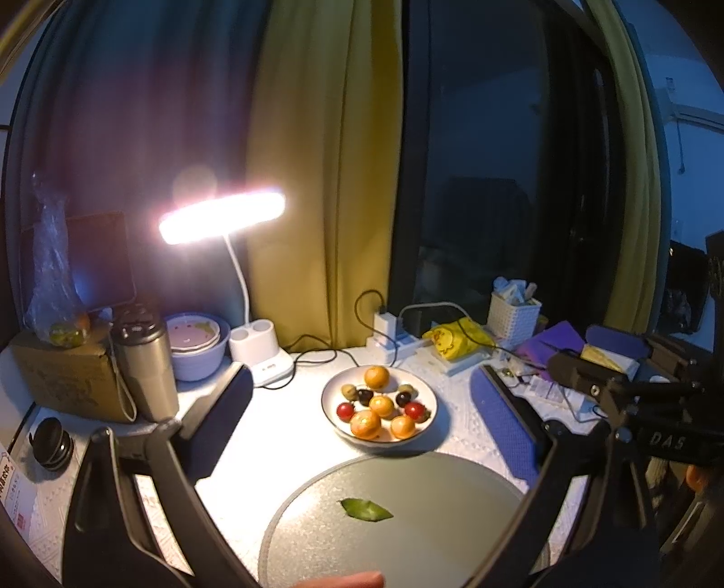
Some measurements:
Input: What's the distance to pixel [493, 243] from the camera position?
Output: 0.748 m
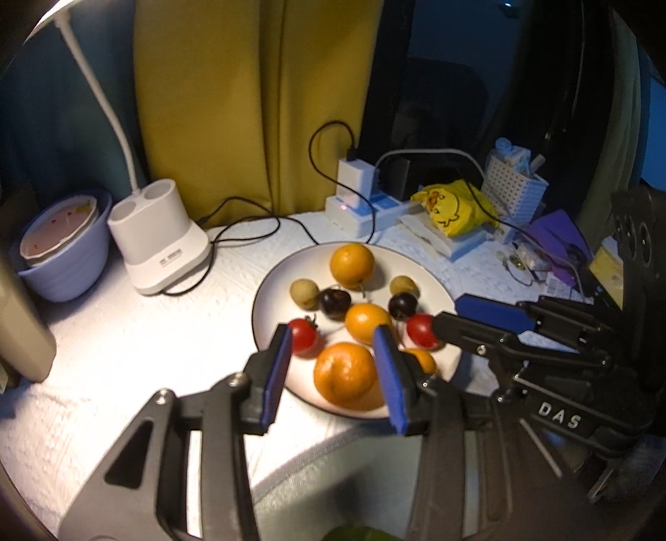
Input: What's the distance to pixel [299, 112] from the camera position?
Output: 0.252 m
